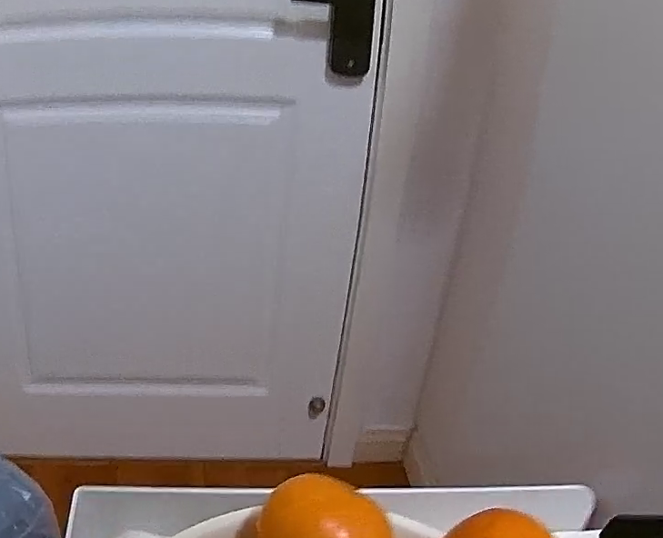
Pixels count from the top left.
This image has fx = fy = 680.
the depth at pixel 547,4? Report lengths in inches.
=> 36.3 in.
Pixel 147,383 is how far from the camera? Report lengths in inches.
=> 51.2 in.
Need the farther of pixel 564,283 and pixel 227,248 from the camera.
=> Pixel 227,248.
Tell me how far into the scene pixel 14,261 sits, measured from the camera. Report lengths in inches.
=> 44.3 in.
